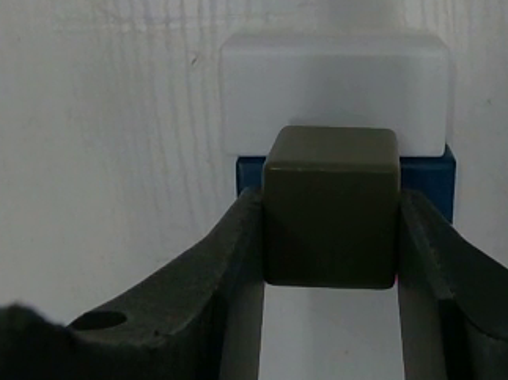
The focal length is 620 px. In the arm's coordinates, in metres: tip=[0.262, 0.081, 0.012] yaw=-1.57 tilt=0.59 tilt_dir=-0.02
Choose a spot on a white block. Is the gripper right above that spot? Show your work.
White block: pixel (282, 79)
Spot straight below the gripper: (335, 183)
Error right in the image ≈ -0.014 m
Error up in the image ≈ 0.022 m
Image right, in the arm's axes = (cos(yaw), sin(yaw)) = (cos(-1.57), sin(-1.57)) = (0.001, -1.000)
Image up, in the arm's axes = (-sin(yaw), cos(yaw)) = (1.000, 0.001)
Move = error right · image right + error up · image up = -0.014 · (0.001, -1.000) + 0.022 · (1.000, 0.001) = (0.022, 0.014) m
Target = tip + move = (0.262, 0.081) + (0.022, 0.014) = (0.284, 0.095) m
Length of the move = √(0.022² + 0.014²) = 0.026 m
Lined up (within 0.02 m)? 0.026 ≥ 0.02, so no
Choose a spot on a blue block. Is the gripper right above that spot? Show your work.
Blue block: pixel (428, 176)
Spot straight below the gripper: (335, 183)
Error right in the image ≈ 0.024 m
Error up in the image ≈ -0.005 m
Image right, in the arm's axes = (cos(yaw), sin(yaw)) = (cos(-1.57), sin(-1.57)) = (0.001, -1.000)
Image up, in the arm's axes = (-sin(yaw), cos(yaw)) = (1.000, 0.001)
Move = error right · image right + error up · image up = 0.024 · (0.001, -1.000) + (-0.005) · (1.000, 0.001) = (-0.005, -0.024) m
Target = tip + move = (0.262, 0.081) + (-0.005, -0.024) = (0.257, 0.057) m
Length of the move = √((-0.005)² + (-0.024)²) = 0.025 m
Lined up (within 0.02 m)? 0.025 ≥ 0.02, so no
